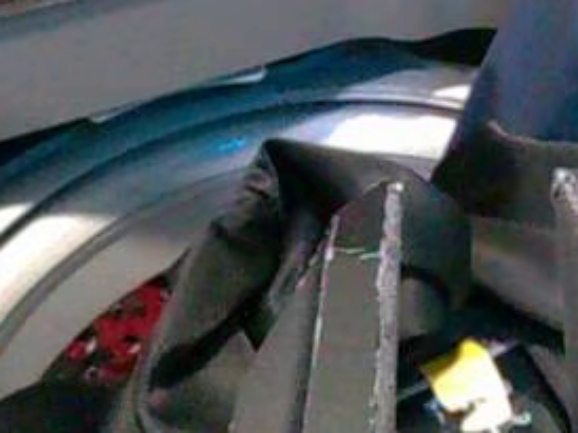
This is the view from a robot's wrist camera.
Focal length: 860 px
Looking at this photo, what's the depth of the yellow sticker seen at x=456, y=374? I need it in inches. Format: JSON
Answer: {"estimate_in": 8.1}
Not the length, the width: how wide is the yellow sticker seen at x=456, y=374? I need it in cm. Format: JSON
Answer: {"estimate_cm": 1.6}
